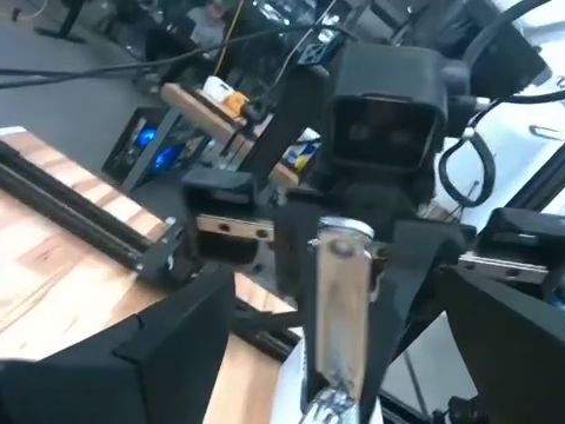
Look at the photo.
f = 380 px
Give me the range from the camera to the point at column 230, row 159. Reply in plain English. The point at column 230, row 159 lies at roughly 1837 mm from the camera.
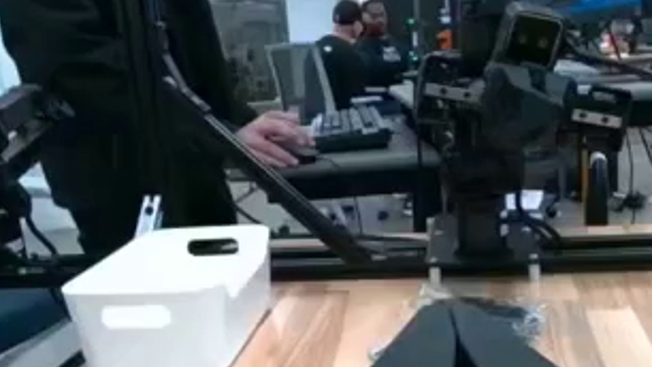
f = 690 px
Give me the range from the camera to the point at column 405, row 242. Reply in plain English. The point at column 405, row 242 lies at roughly 823 mm from the camera.
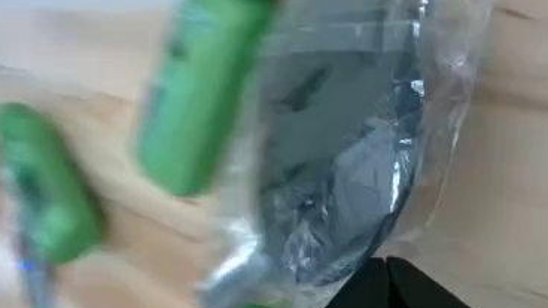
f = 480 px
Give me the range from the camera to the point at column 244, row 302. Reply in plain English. The point at column 244, row 302 lies at roughly 186 mm from the camera.
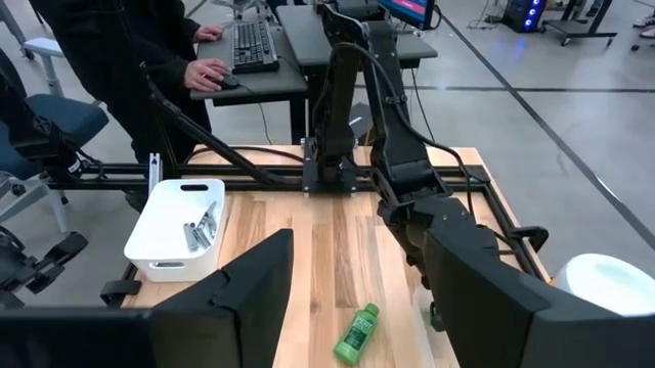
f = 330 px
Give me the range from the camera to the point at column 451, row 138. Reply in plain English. The point at column 451, row 138 lies at roughly 2555 mm from the camera.
